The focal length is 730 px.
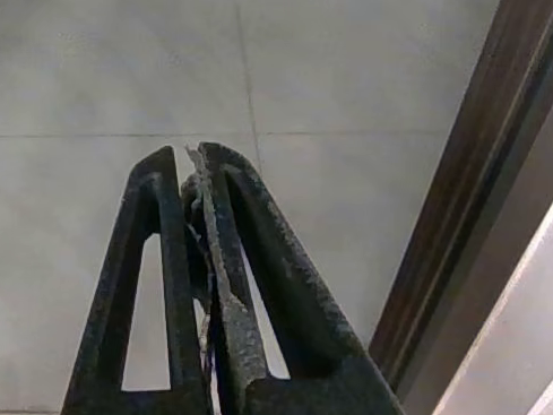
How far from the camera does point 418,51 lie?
5.572ft

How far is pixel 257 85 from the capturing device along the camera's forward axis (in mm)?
1574

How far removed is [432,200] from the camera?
2.256 ft

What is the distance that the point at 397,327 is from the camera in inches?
31.63

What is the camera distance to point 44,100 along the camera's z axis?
1.476 metres

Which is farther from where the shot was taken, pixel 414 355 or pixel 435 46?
pixel 435 46

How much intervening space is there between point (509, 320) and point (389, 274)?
63.8 centimetres

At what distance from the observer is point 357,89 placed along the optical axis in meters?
1.592

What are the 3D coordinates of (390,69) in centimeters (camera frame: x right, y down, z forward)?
(23.7, -30.1, 164.7)

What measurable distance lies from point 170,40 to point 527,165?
1240 millimetres

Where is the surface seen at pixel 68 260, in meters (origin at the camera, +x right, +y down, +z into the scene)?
(-0.362, 0.093, 1.224)

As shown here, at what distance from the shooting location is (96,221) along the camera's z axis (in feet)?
4.208

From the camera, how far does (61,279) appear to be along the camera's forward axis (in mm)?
1195

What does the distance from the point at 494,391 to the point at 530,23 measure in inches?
12.60

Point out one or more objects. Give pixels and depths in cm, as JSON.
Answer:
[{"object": "dark jamb", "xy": [501, 117], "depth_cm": 57.6}]

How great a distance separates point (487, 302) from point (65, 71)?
1164 mm
